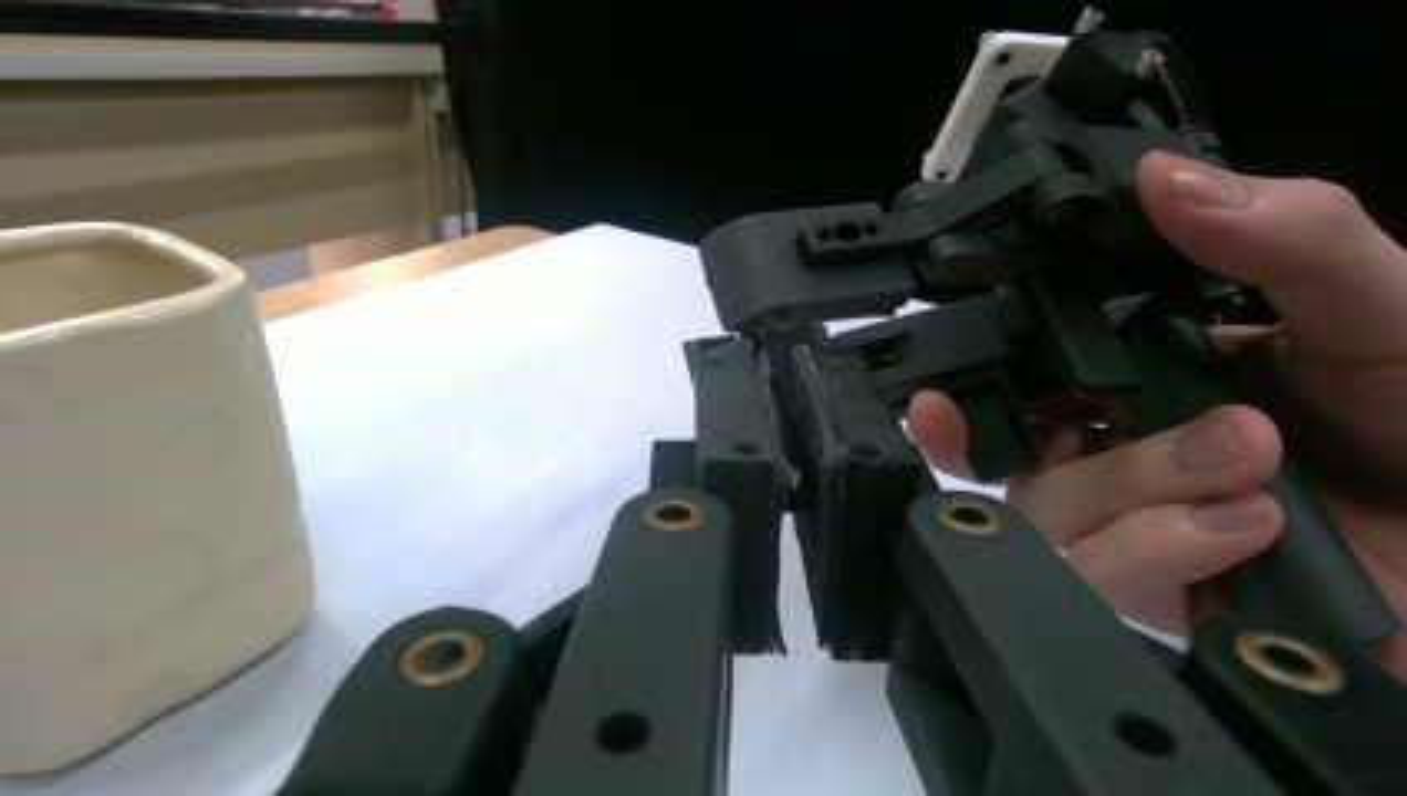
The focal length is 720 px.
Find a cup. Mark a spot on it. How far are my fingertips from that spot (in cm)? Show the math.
Where the fingertips would meet: at (767, 410), depth ≈ 11.2 cm
Cup: at (134, 482), depth ≈ 15.5 cm
Forward = object depth − fingertip depth = 15.5 − 11.2 = 4.3 cm
Right of the fingertips ≈ -13.4 cm
Down from the fingertips ≈ 1.6 cm
Straight-line distance = √(forward² + right² + down²) = √(4.3² + (-13.4)² + 1.6²) = 14.2 cm
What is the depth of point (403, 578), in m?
0.24
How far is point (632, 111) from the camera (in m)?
1.26
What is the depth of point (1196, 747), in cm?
4.8
